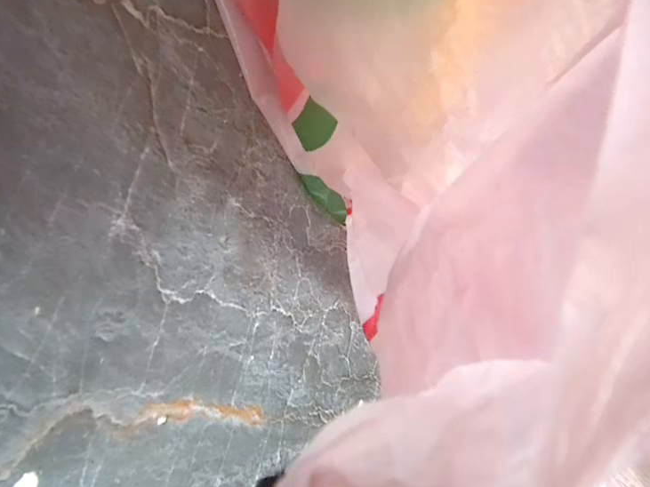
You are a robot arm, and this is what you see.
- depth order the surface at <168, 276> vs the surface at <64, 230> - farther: The surface at <168, 276>.
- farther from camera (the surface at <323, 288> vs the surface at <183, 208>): The surface at <323, 288>.
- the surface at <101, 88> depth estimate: 0.136 m.
